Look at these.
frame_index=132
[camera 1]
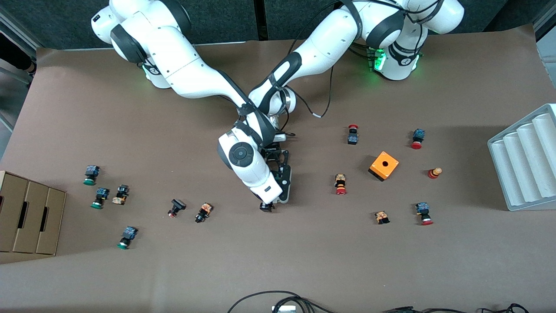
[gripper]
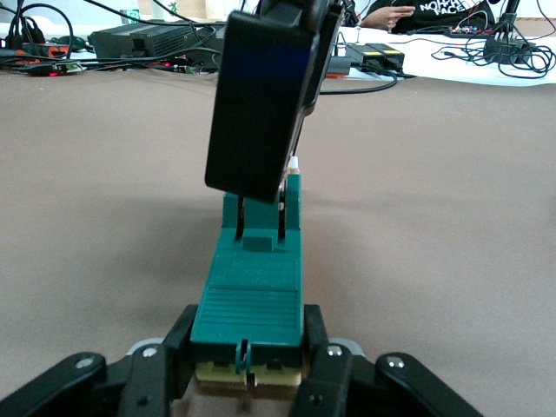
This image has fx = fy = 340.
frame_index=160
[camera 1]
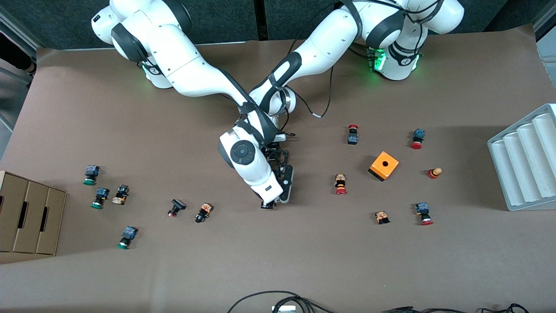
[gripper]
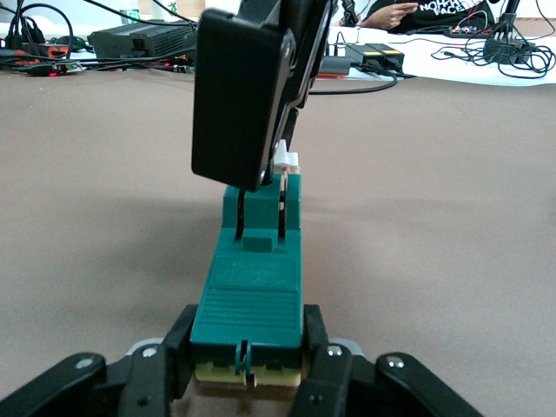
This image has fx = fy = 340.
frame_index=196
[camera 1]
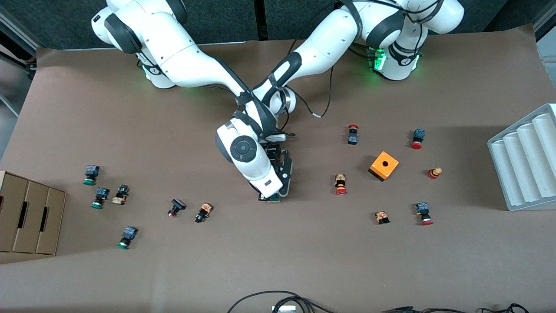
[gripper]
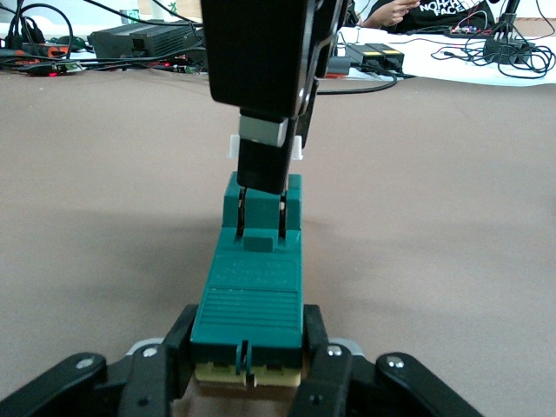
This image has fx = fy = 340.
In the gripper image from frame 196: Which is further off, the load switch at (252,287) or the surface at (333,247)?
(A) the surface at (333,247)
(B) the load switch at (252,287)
A
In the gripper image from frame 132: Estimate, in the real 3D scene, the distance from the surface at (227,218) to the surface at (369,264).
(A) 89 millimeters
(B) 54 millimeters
A
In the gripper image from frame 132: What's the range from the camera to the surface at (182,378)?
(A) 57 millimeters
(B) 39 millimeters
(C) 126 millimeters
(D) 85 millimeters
C
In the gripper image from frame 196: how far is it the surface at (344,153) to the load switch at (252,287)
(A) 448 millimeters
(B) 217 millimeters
B
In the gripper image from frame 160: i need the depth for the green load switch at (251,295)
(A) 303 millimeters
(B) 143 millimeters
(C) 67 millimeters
B
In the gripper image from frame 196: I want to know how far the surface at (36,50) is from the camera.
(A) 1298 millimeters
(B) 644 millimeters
B
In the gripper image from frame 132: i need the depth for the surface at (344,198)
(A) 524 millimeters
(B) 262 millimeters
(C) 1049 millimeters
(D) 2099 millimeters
B
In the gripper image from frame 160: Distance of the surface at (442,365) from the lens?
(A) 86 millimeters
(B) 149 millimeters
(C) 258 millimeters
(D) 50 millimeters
B
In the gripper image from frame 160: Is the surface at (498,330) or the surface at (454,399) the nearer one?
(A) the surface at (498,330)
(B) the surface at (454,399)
B
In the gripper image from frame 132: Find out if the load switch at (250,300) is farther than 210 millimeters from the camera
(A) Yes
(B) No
B
